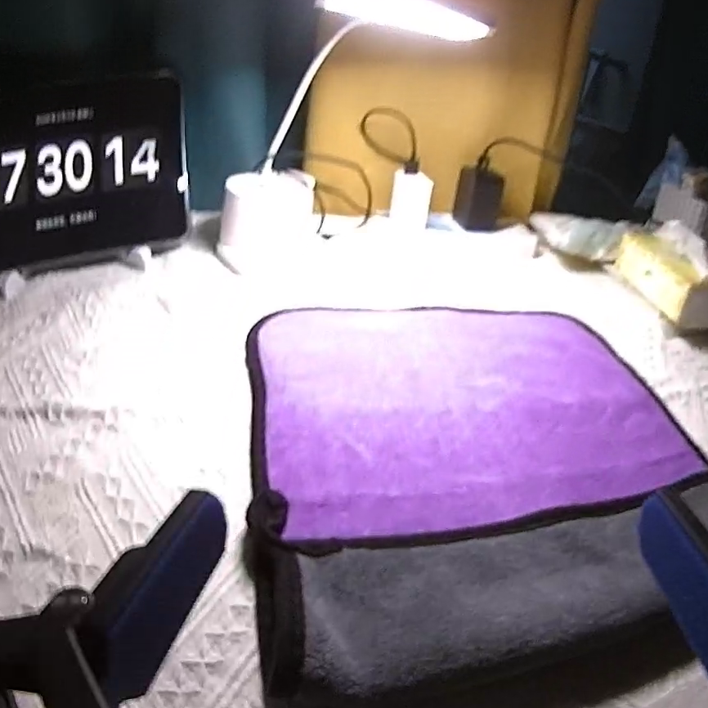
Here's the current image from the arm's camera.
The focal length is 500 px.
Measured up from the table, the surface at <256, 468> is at 0.0in.
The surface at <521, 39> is 9.7in above the table.
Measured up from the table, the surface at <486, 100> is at 6.5in.
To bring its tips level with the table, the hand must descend 4.3in.
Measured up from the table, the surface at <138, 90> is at 6.1in.
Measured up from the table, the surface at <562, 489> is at 0.0in.
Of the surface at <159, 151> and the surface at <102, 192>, the surface at <102, 192> is lower.
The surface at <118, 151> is 3.9in above the table.
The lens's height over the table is 8.3in.
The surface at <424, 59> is 7.9in above the table.
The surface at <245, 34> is 8.3in above the table.
